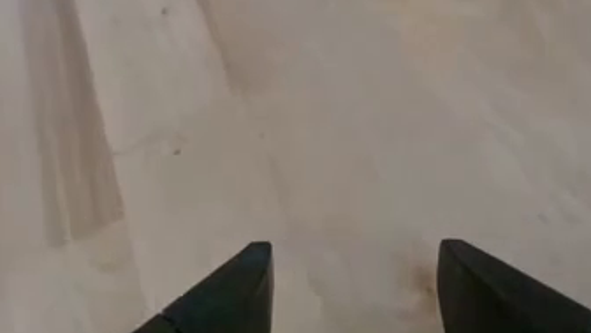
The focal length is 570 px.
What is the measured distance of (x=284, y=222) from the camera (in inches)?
5.98

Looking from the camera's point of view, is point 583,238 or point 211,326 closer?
point 211,326

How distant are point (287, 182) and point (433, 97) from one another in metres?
0.045

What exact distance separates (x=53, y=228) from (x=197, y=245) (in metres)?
0.051

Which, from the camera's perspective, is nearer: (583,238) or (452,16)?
(583,238)

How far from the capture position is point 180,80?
0.179 m

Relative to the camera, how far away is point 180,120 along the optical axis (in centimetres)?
17.4

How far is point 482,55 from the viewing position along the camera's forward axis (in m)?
0.150

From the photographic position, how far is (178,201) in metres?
0.165

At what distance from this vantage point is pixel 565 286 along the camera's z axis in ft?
0.412

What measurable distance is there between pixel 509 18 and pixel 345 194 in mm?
64

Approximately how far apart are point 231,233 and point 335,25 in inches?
2.65

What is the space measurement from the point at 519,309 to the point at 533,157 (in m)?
0.071

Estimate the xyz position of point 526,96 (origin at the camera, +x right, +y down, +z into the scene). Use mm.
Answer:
(58, -18, 143)

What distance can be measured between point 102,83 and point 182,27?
32 mm

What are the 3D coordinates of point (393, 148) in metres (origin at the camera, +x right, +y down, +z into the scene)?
(0.025, -0.005, 0.149)

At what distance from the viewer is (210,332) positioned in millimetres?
68

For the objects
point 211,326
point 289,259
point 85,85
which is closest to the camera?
point 211,326

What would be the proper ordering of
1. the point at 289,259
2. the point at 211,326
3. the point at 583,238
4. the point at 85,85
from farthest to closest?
the point at 85,85
the point at 289,259
the point at 583,238
the point at 211,326

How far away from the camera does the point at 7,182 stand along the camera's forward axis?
0.188 m

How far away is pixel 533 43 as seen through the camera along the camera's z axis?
0.147 metres

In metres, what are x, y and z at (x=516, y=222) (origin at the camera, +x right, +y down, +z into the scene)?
(0.052, 0.013, 0.133)

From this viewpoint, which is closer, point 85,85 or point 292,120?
point 292,120
